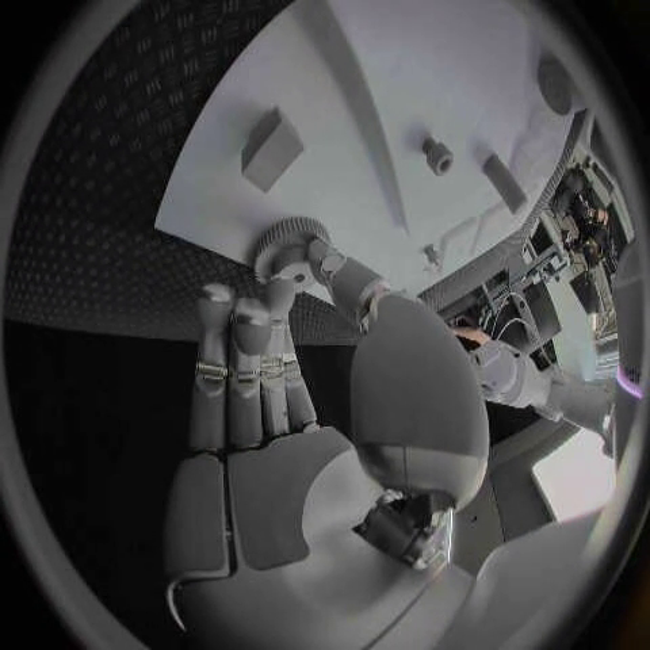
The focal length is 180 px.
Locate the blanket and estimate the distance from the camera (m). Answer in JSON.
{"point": null, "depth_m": null}

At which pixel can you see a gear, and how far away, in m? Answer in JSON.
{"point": [287, 245], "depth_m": 0.116}

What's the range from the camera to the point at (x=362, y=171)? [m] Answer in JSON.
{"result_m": 0.094}

